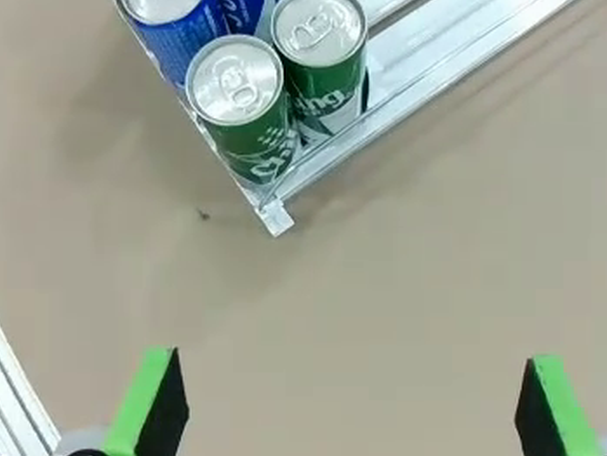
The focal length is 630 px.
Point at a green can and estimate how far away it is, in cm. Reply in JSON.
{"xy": [239, 98], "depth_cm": 31.8}
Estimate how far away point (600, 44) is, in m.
0.471
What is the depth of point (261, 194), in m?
0.429
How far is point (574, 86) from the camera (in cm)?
46.3
